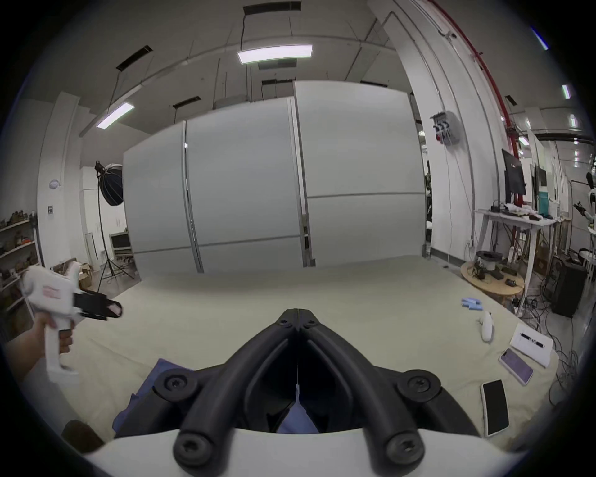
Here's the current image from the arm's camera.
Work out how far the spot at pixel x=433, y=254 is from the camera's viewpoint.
I'd say 2.02 m.
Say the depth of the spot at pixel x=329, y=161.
Approximately 1.37 m.
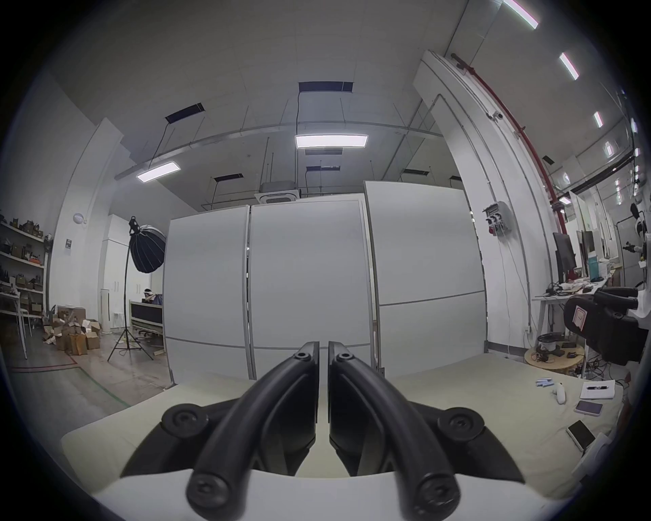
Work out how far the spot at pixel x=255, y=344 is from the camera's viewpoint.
I'd say 1.46 m.
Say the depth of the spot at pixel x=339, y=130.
Approximately 3.81 m.
